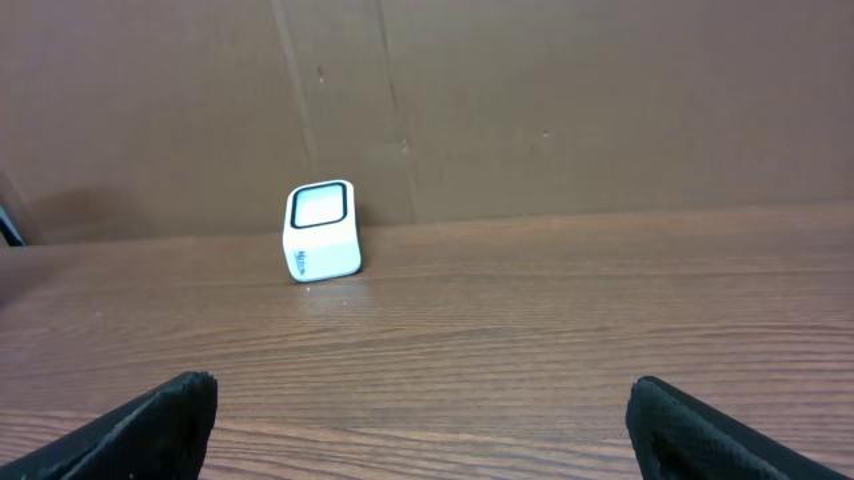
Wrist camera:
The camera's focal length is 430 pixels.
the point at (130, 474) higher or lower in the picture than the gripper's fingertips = lower
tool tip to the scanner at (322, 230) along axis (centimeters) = 40.0
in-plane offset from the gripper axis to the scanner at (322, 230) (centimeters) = left by 12.3 / down by 13.4
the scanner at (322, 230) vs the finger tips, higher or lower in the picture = higher
